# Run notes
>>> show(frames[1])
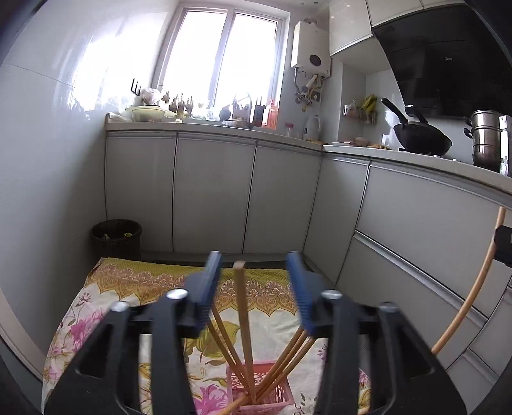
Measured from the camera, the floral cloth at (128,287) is 39.3 cm away.
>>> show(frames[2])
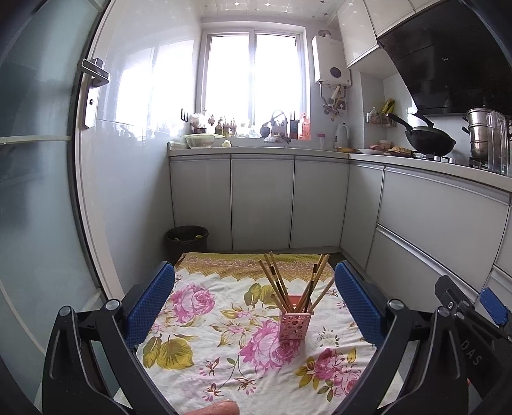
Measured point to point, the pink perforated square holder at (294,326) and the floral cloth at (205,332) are 22.9 cm apart.
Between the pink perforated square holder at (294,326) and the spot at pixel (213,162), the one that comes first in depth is the pink perforated square holder at (294,326).
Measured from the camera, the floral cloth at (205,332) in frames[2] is 42.6 cm away.
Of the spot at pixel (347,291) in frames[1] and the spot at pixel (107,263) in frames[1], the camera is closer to the spot at pixel (107,263) in frames[1].
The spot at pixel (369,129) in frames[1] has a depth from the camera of 129.2 cm.
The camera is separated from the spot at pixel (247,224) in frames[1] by 109.5 cm.
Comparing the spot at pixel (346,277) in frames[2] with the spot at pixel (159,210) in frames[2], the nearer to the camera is the spot at pixel (346,277) in frames[2].
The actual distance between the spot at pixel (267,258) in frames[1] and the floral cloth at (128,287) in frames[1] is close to 90.9 cm.
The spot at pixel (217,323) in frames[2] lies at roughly 46.2 cm from the camera.
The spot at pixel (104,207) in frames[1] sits 82.5 cm from the camera.
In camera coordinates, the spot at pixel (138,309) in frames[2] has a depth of 6.6 cm.
